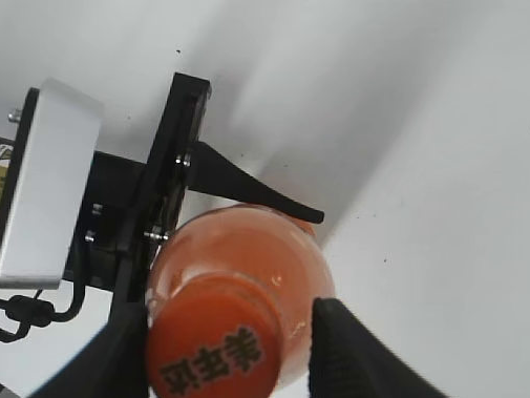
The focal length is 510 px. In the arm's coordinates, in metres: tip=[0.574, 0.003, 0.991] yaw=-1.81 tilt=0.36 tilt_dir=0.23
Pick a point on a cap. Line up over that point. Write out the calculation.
Cap: pixel (212, 362)
Spot straight below the gripper: (230, 340)
Offset right in the image ≈ -0.001 m
Offset up in the image ≈ 0.001 m
Image right, in the arm's axes = (cos(yaw), sin(yaw)) = (cos(-1.81), sin(-1.81)) = (-0.237, -0.972)
Image up, in the arm's axes = (-sin(yaw), cos(yaw)) = (0.972, -0.237)
Move = offset right × image right + offset up × image up = -0.001 × (-0.237, -0.972) + 0.001 × (0.972, -0.237) = (0.001, 0.001) m
Target = tip + move = (0.574, 0.003) + (0.001, 0.001) = (0.575, 0.004) m
Length of the move = √(0.001² + 0.001²) = 0.001 m
Lined up to begin with (within 0.02 m)? 0.001 < 0.02, so yes
